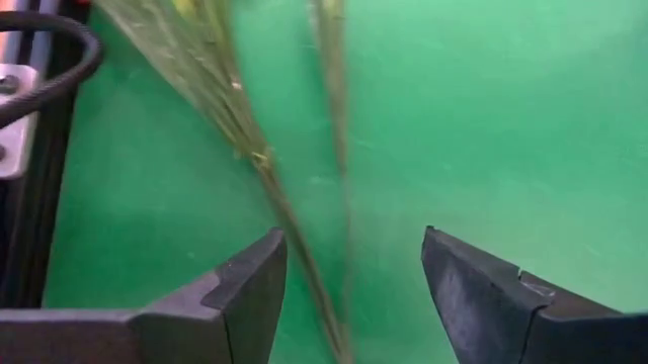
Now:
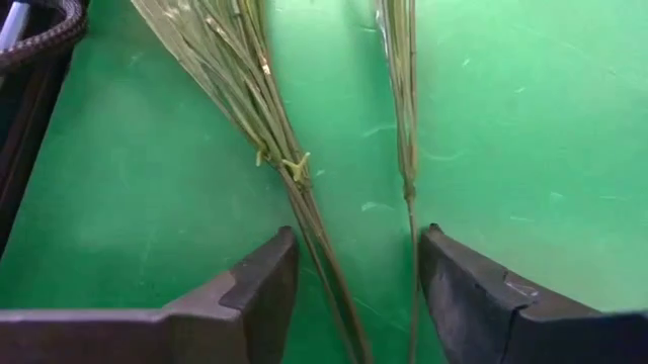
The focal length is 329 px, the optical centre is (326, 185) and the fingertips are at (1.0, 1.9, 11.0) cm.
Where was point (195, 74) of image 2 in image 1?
[186, 96]
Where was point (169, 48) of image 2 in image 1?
[165, 76]
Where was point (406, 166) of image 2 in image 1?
[339, 156]
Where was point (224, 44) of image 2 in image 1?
[203, 69]
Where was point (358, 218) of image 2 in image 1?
[311, 189]
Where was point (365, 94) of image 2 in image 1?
[313, 98]
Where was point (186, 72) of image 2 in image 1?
[178, 94]
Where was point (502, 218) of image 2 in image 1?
[422, 191]
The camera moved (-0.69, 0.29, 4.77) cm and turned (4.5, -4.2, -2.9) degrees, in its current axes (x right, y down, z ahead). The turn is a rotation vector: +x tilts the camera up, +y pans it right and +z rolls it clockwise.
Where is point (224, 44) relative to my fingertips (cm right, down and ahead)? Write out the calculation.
In image 1: (203, 69)
Lens distortion: small
Corrected for the turn = (203, 69) rotated by (-4.5, 4.2, 2.9) degrees = (237, 94)
Disparity in y = 94 - 44 = 50 px
Pixels from centre = 94 - 185 = -91 px
Depth = (focal length × move down - pixels from centre × move ahead) / disparity = (329 × 0.29 - (-91) × 4.77) / 50 = (95.41 - (-434.07)) / 50 = 529.48 / 50 = 10.6 cm
Right of the camera = (x - centre x) × depth / focal length = (224 - 326) × 10.6 / 329 = -3.3 cm
Down from the camera = (y - centre y) × depth / focal length = (44 - 185) × 10.6 / 329 = -4.5 cm
Offset = (right, down, depth) - fingertips = (-3.3, -4.5, 10.6) - (1.0, 1.9, 11.0) = (-4.3, -6.4, -0.4) cm
Would the fingertips close on that exact spot? no
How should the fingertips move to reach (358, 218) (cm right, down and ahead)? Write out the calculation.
In image 1: (311, 189)
Lens distortion: small
Corrected for the turn = (311, 189) rotated by (-4.5, 4.2, 2.9) degrees = (334, 215)
Disparity in x = 334 - 358 = -24 px
Pixels from centre = 334 - 326 = 8 px
Depth = (focal length × move right - pixels from centre × move ahead) / disparity = (329 × (-0.69) - 8 × 4.77) / (-24) = (-227.01 - 38.16) / (-24) = -265.17 / (-24) = 11.0 cm
Right of the camera = (x - centre x) × depth / focal length = (358 - 326) × 11.0 / 329 = 1.1 cm
Down from the camera = (y - centre y) × depth / focal length = (218 - 185) × 11.0 / 329 = 1.1 cm
Offset = (right, down, depth) - fingertips = (1.1, 1.1, 11.0) - (1.0, 1.9, 11.0) = (0.1, -0.8, 0.0) cm
Would the fingertips close on that exact spot? yes
